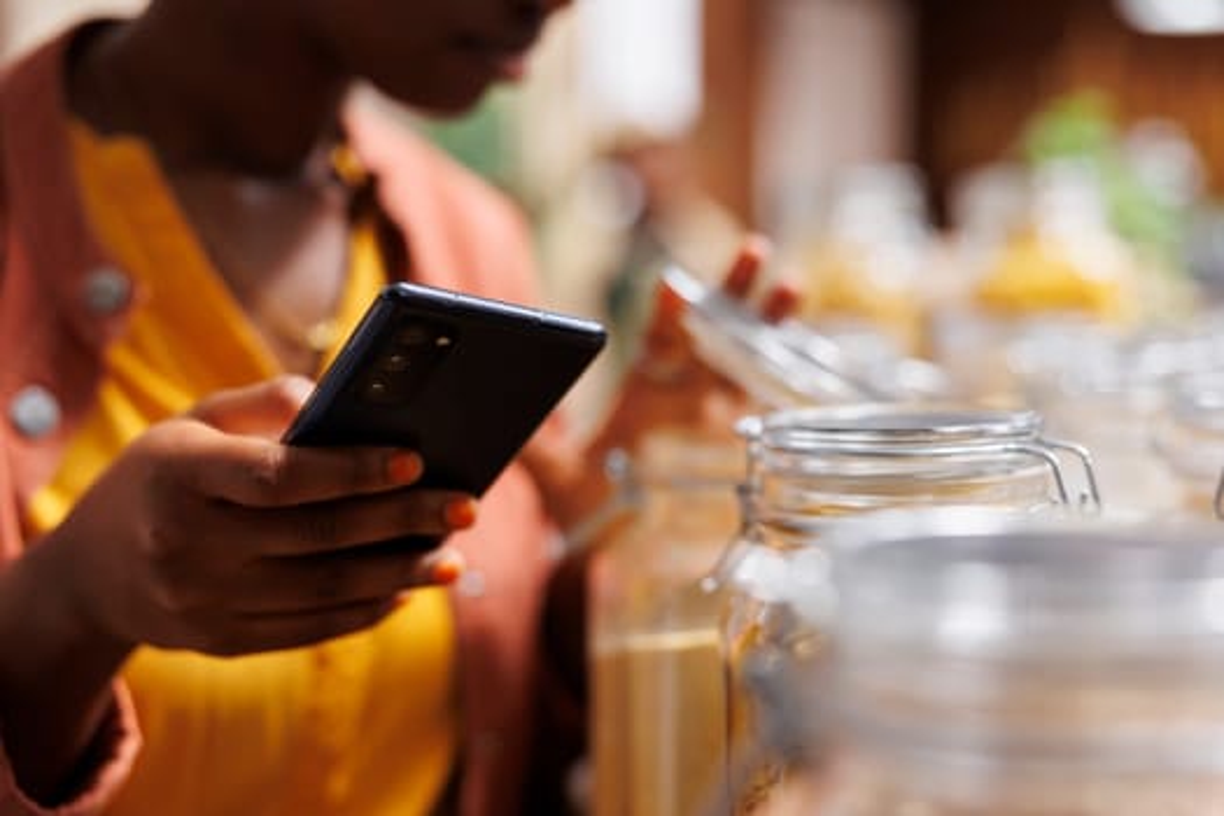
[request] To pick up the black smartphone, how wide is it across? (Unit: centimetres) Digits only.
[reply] 6.5
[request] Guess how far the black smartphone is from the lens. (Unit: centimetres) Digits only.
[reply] 76.4
